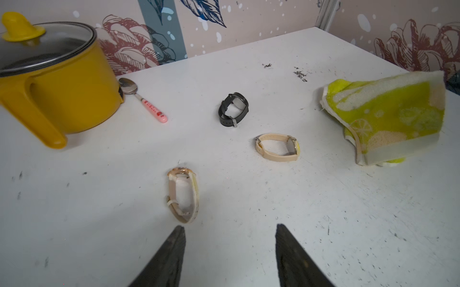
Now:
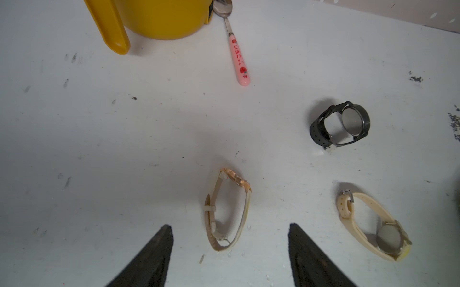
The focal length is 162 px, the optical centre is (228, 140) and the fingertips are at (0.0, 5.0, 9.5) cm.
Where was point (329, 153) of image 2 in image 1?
[238, 127]
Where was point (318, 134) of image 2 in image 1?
[223, 120]
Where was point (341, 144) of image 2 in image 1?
[237, 117]
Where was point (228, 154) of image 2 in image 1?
[172, 165]
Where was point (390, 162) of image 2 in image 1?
[276, 111]
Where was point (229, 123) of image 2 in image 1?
[165, 148]
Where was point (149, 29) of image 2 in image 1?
[79, 124]
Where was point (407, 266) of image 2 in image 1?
[315, 156]
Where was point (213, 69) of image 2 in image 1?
[139, 124]
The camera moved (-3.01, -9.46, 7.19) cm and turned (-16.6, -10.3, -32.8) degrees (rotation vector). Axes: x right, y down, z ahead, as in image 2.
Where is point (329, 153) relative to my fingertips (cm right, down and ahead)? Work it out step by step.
Same point in image 1: (238, 127)
Lens distortion: small
Corrected for the turn = (238, 127) rotated by (16.6, 10.3, 32.8) degrees = (288, 96)
Parallax in y = 96 - 153 = -57 px
Pixels from centre = 96 - 140 = -44 px
Depth = (focal length * move down - pixels from centre * move ahead) / parallax = (162 * (-9.46) - (-44) * 7.19) / (-57) = (-1532.52 - (-316.36)) / (-57) = -1216.16 / (-57) = 21.3 cm
Right of the camera = (x - centre x) * depth / focal length = (329 - 228) * 21.3 / 162 = 13.3 cm
Down from the camera = (y - centre y) * depth / focal length = (153 - 140) * 21.3 / 162 = 1.7 cm
From the fingertips = (right, down, depth) - fingertips = (13.3, 1.7, 21.3) - (0.0, 5.0, 9.5) = (13.3, -3.3, 11.8) cm
If I closed now, would that point be between the fingertips? no
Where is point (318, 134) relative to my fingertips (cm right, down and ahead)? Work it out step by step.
Same point in image 1: (223, 120)
Lens distortion: small
Corrected for the turn = (223, 120) rotated by (16.6, 10.3, 32.8) degrees = (279, 80)
Parallax in y = 80 - 134 = -54 px
Pixels from centre = 80 - 140 = -60 px
Depth = (focal length * move down - pixels from centre * move ahead) / parallax = (162 * (-9.46) - (-60) * 7.19) / (-54) = (-1532.52 - (-431.4)) / (-54) = -1101.12 / (-54) = 20.4 cm
Right of the camera ≈ 11.3 cm
Down from the camera ≈ -0.6 cm
From the fingertips = (right, down, depth) - fingertips = (11.3, -0.6, 20.4) - (0.0, 5.0, 9.5) = (11.3, -5.6, 10.9) cm
If I closed now, would that point be between the fingertips? no
